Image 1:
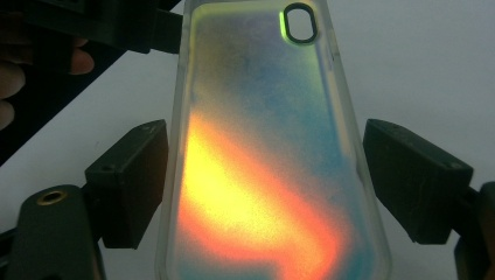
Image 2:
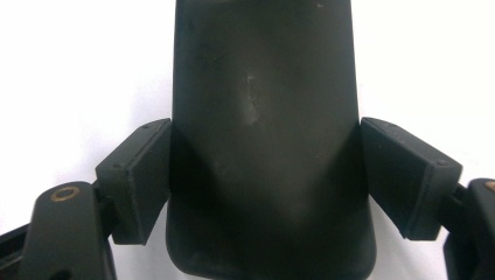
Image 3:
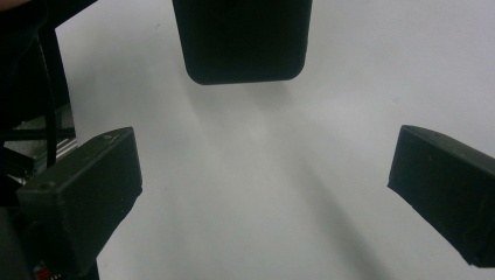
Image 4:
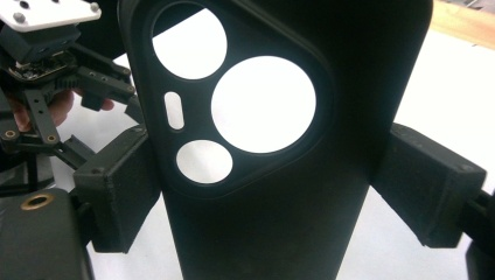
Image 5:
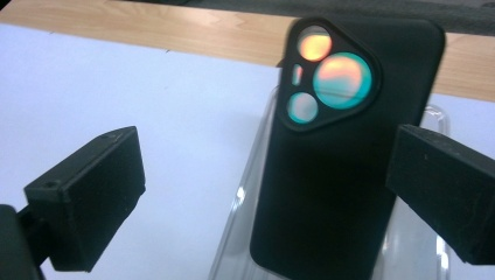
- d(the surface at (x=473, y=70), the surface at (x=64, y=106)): 44 centimeters
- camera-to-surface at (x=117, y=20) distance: 39 centimeters
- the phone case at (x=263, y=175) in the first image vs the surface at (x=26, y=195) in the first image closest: The phone case at (x=263, y=175) in the first image
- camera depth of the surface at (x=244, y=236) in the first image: 8 centimeters
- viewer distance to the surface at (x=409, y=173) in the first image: 7 centimeters
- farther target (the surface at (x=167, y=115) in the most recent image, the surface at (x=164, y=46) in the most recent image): The surface at (x=164, y=46) in the most recent image
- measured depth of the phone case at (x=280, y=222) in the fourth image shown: 9 centimeters
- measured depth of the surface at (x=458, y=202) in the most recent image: 6 centimeters
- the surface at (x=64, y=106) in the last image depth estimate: 30 centimeters
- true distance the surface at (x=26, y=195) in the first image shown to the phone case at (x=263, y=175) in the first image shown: 34 centimeters
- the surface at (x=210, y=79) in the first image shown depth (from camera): 10 centimeters
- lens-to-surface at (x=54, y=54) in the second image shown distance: 15 centimeters
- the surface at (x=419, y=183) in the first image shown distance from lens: 7 centimeters
